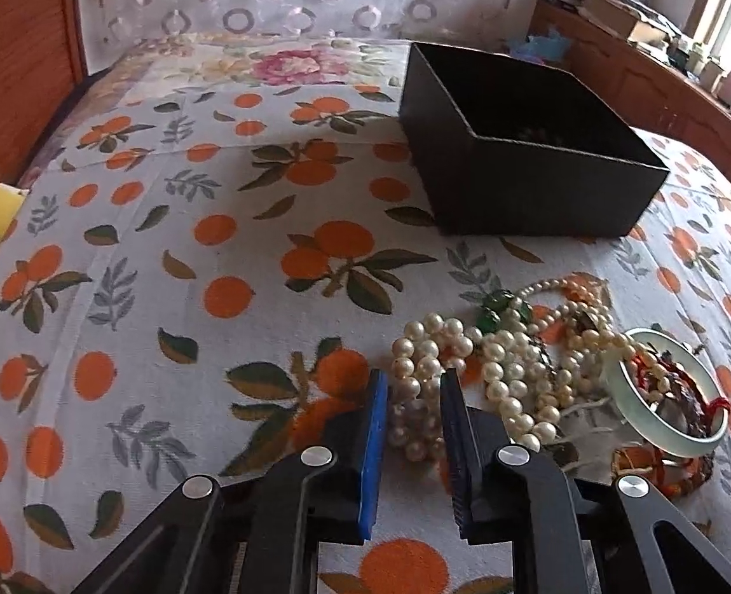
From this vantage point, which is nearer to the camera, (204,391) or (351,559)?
(351,559)

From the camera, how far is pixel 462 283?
17.0 cm

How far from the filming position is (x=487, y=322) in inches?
5.98

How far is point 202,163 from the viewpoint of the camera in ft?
0.68

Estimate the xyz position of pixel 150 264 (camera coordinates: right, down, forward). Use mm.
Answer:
(-100, -14, 161)

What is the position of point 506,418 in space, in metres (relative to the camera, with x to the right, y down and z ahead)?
(0.047, 0.042, 0.123)

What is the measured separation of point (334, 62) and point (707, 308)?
1.08 m

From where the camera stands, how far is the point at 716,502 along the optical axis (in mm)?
104

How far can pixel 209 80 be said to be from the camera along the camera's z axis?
0.85 m

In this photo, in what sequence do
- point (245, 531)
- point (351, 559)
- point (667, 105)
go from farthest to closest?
point (667, 105), point (351, 559), point (245, 531)

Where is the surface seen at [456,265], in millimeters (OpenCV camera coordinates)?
(41, -14, 176)

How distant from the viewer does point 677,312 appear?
0.17m

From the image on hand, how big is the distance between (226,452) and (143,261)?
98 millimetres

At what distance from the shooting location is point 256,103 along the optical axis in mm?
255

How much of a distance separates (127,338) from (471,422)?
133 millimetres

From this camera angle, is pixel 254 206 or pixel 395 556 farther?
pixel 254 206

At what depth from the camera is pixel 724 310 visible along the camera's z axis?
17.6 cm

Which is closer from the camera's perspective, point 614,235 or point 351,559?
point 351,559

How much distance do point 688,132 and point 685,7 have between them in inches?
34.69

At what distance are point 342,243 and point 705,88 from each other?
184.1cm

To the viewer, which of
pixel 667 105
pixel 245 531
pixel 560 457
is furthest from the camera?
pixel 667 105

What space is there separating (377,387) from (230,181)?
14.6 cm

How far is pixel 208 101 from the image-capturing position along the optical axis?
10.01 inches
